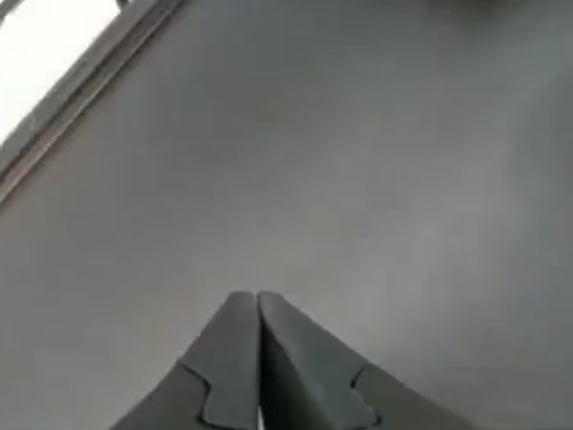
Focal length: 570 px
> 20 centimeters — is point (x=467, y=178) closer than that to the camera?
no
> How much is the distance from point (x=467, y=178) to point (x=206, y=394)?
About 340 millimeters apart.
